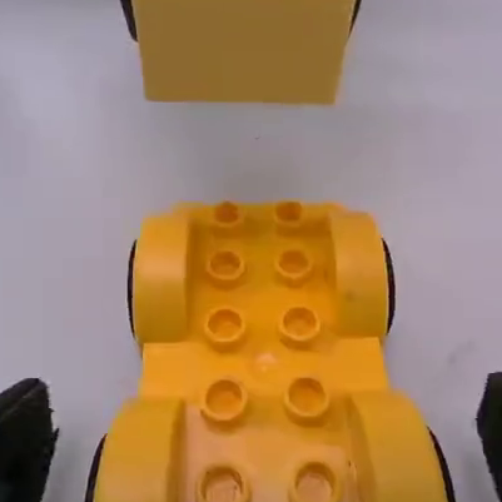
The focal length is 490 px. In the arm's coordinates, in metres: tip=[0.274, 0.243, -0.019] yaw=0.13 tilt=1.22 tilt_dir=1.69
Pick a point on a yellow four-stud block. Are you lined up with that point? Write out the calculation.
Yellow four-stud block: at (240, 43)
Spot straight below the gripper: (267, 407)
Gap right in the image: about -0.006 m
Gap up in the image: about 0.030 m
Image right, in the arm's axes = (cos(yaw), sin(yaw)) = (cos(0.13), sin(0.13)) = (0.992, 0.130)
Image up, in the arm's axes = (-sin(yaw), cos(yaw)) = (-0.130, 0.992)
Move = gap right * image right + gap up * image up = -0.006 * (0.992, 0.130) + 0.030 * (-0.130, 0.992) = (-0.010, 0.029) m
Target = tip + move = (0.274, 0.243) + (-0.010, 0.029) = (0.264, 0.272) m
Length of the move = sqrt((-0.010)^2 + 0.029^2) = 0.031 m
Lined up (within 0.02 m)? 0.031 >= 0.02, so no
